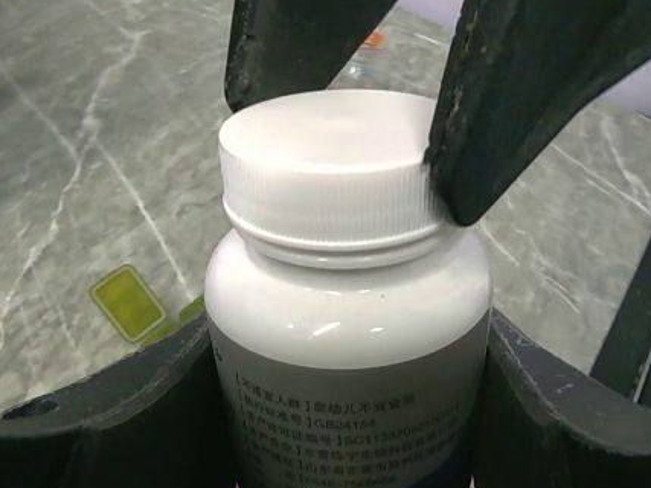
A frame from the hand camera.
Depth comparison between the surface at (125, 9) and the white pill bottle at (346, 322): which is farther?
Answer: The surface at (125, 9)
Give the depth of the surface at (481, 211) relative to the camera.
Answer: About 8.2 centimetres
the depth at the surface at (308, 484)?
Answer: About 9.8 centimetres
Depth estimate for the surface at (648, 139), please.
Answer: About 55.4 centimetres
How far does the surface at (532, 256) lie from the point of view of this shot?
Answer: About 44.3 centimetres
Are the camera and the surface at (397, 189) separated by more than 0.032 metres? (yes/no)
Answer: Yes
